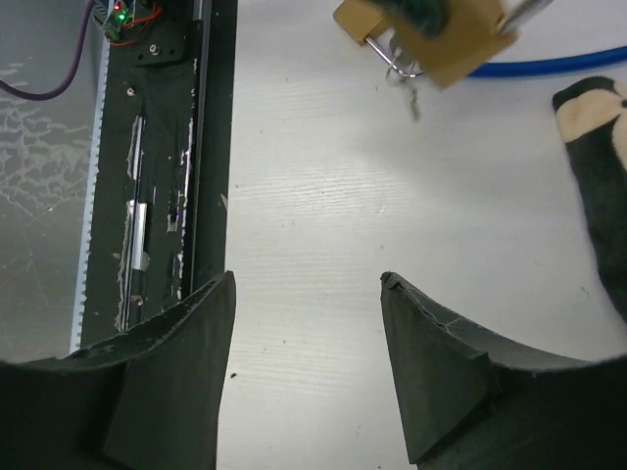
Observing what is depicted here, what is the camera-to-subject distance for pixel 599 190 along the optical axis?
0.273 metres

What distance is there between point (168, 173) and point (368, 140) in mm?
211

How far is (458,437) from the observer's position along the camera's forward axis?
73 millimetres

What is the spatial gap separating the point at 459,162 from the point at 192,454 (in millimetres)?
308

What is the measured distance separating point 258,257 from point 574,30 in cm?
34.0

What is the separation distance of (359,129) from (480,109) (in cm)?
10.7

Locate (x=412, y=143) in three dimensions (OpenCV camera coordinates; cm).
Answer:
(8.9, -8.3, 34.3)

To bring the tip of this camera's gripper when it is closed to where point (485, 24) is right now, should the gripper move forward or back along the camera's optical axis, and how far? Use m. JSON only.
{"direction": "forward", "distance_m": 0.026}

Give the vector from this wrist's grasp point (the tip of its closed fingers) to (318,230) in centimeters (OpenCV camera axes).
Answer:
(0.7, -2.2, 20.4)

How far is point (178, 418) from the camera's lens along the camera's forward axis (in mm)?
83

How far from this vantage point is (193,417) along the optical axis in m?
0.094

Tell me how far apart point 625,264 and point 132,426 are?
310 mm

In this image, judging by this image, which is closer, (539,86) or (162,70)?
(539,86)

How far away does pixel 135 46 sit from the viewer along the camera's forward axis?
0.425m

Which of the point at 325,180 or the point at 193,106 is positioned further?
the point at 193,106

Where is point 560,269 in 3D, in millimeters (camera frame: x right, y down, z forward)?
(195, 26, 299)

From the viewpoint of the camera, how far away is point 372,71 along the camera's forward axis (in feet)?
1.190

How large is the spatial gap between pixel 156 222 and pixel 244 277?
115mm

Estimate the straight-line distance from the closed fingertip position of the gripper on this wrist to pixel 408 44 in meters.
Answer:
0.145

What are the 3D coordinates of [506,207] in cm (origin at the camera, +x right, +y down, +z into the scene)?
(16.1, -2.4, 31.6)

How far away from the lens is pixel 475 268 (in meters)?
0.315

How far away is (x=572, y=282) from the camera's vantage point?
0.296m

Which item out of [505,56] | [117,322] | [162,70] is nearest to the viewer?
[505,56]

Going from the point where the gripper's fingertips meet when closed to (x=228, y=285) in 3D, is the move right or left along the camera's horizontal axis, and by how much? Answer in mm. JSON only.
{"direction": "left", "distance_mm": 28}

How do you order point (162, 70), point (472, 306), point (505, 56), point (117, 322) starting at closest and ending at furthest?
point (472, 306) < point (505, 56) < point (117, 322) < point (162, 70)

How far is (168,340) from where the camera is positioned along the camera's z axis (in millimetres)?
82

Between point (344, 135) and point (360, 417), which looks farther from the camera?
point (344, 135)
